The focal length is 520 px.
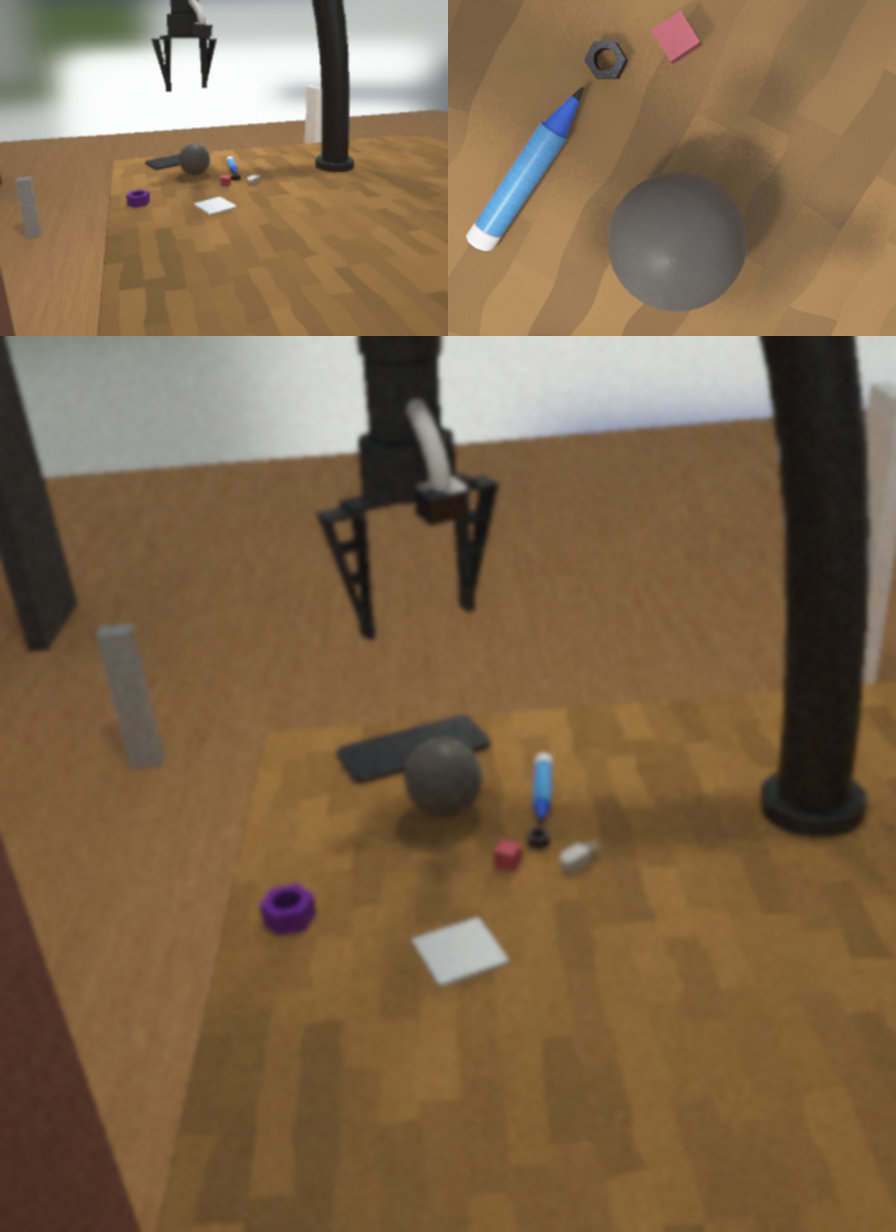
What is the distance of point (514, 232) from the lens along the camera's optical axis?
31.3 cm

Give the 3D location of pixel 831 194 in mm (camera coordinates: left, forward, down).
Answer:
(-93, 296, 15)

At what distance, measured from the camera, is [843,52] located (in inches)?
11.31

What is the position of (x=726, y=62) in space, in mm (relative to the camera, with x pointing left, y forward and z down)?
(-31, 293, -58)

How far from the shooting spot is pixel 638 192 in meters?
0.253

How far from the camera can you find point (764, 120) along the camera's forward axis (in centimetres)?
29.5

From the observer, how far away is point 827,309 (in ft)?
0.997

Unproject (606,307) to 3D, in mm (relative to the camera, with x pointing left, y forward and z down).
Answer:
(39, 314, 84)

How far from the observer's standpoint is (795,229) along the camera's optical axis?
300mm

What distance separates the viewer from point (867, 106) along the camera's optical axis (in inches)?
11.39

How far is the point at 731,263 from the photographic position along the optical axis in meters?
0.245

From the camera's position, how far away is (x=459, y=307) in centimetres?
32.1
